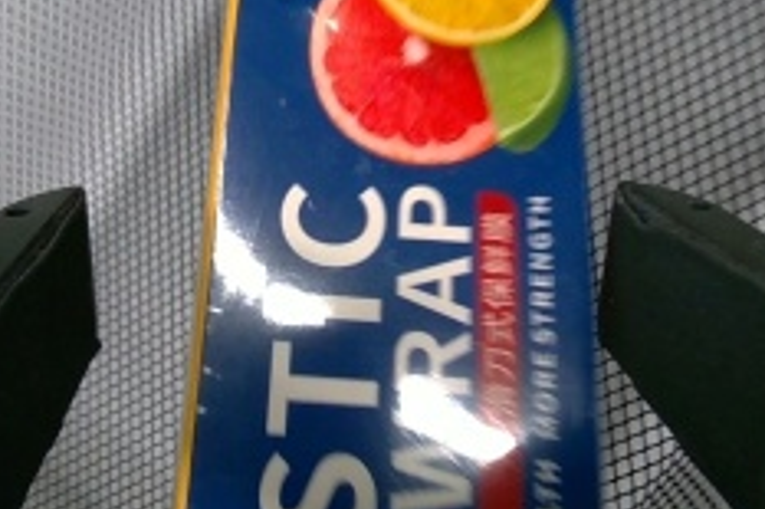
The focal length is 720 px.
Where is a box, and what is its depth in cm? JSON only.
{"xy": [392, 435], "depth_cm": 8.9}
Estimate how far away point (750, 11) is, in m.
0.170
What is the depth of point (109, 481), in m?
0.207
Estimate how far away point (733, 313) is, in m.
0.071
